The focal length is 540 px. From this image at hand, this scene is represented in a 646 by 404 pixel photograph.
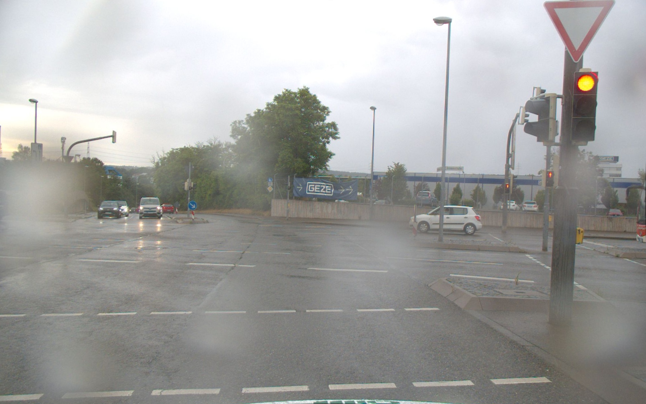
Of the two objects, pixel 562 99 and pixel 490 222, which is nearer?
pixel 562 99

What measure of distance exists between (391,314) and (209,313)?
96.5 inches

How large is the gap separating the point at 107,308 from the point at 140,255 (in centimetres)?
725

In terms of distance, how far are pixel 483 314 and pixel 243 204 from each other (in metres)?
59.1

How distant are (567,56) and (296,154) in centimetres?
4425

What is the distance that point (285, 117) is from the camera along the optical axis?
1852 inches

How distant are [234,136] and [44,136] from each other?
99.7ft

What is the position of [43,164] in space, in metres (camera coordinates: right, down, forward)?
(-20.30, -2.30, 38.68)

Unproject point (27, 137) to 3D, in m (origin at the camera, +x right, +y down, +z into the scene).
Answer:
(-21.26, -4.11, 38.35)

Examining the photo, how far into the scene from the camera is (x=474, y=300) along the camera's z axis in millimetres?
7994

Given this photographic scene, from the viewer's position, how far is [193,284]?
983 centimetres

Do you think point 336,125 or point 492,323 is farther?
point 336,125

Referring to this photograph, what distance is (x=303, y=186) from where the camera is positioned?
45.2m

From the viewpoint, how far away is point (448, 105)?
2043cm

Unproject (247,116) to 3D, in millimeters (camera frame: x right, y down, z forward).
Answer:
(-8650, -8364, 57949)

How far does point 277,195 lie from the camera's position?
4951cm

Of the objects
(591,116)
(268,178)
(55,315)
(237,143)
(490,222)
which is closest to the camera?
(591,116)

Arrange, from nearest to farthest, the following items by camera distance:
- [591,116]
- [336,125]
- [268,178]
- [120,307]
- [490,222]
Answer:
1. [591,116]
2. [120,307]
3. [490,222]
4. [268,178]
5. [336,125]

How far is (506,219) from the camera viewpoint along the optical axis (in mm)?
32026

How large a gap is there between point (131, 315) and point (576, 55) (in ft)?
21.6

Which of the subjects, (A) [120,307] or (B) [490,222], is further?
(B) [490,222]

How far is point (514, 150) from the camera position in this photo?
31801mm

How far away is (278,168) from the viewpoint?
160ft
